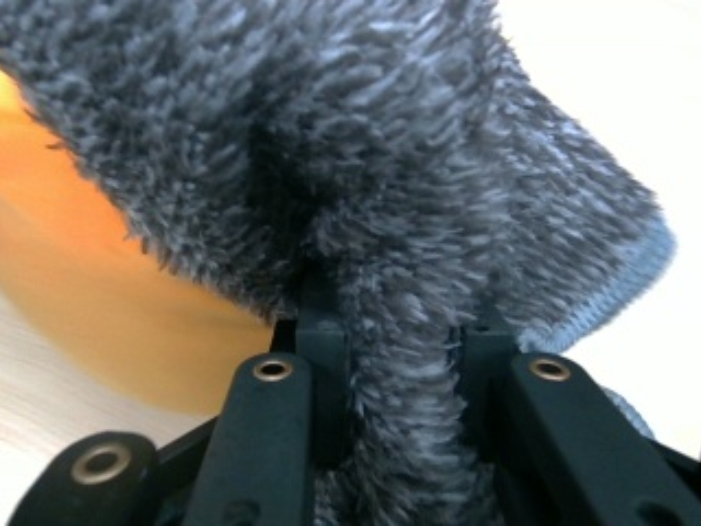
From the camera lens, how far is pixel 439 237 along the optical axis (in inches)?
3.05

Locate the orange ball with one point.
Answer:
[75,296]

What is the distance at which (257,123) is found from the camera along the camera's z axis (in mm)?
72

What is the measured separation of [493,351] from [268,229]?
44 mm

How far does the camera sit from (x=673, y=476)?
0.169ft

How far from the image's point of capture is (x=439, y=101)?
0.07 metres

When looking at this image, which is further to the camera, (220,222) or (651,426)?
(651,426)

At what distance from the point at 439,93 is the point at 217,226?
42mm

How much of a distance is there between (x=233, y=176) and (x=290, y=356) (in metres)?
0.03

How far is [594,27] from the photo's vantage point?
0.33 metres

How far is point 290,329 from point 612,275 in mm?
71

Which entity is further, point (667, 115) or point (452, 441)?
point (667, 115)

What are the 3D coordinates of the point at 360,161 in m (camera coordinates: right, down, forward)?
(0.001, -0.016, 0.074)

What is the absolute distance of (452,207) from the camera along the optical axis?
76 millimetres

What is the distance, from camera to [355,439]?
79 millimetres

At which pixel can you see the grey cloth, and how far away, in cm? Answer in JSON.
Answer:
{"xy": [349, 143], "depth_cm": 7.1}

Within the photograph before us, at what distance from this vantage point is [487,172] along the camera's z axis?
0.08 metres

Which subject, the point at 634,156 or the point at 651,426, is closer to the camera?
the point at 651,426

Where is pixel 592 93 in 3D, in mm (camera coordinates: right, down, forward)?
(150, -105, 297)
